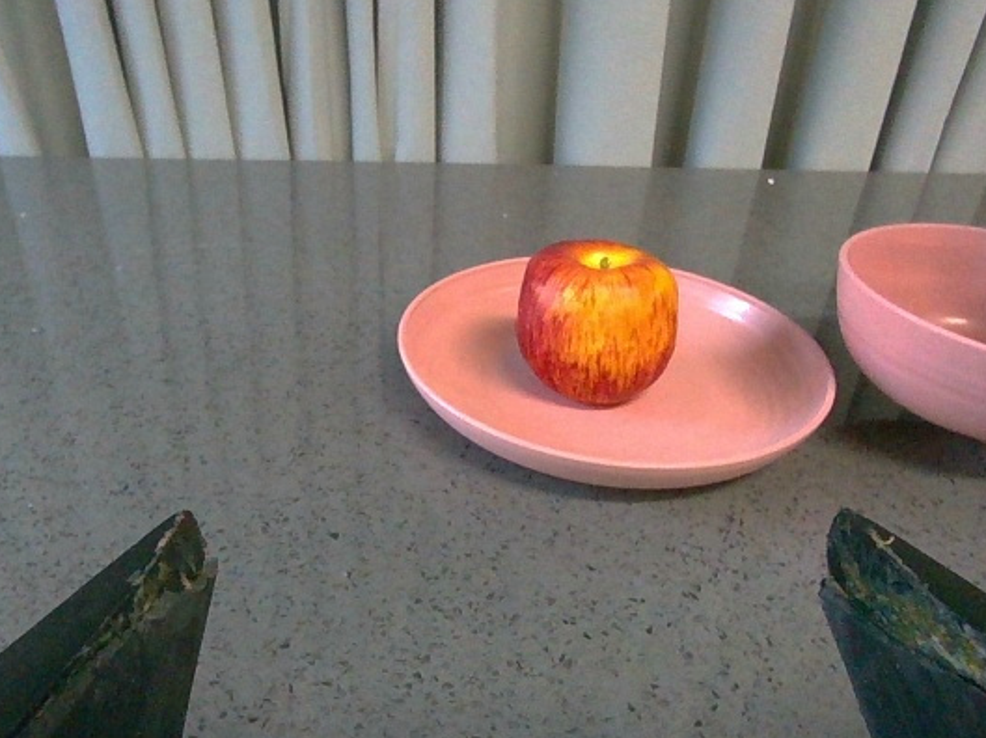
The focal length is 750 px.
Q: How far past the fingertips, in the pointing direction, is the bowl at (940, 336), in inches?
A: Looks like 6.3 in.
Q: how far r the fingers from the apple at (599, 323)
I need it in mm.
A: About 209 mm from the apple at (599, 323).
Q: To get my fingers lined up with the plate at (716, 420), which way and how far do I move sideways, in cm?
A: Estimate: 11.6 cm to the right.
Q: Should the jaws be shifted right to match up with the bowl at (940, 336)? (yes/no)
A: Yes
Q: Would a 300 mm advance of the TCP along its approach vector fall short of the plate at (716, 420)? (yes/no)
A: No
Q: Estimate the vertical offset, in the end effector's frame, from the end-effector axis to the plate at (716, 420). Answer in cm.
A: In the gripper's own frame, the vertical correction needed to align with the plate at (716, 420) is 11.6 cm down.
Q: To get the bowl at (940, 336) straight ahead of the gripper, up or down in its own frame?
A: To aim directly at the bowl at (940, 336), the end effector must shift, in its own frame, down.
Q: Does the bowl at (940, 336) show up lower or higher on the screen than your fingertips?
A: In the frame, the bowl at (940, 336) appears higher than the fingertips.
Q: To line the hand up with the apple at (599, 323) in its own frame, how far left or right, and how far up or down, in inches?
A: The gripper should go 2.2 in to the right and 2.6 in down.
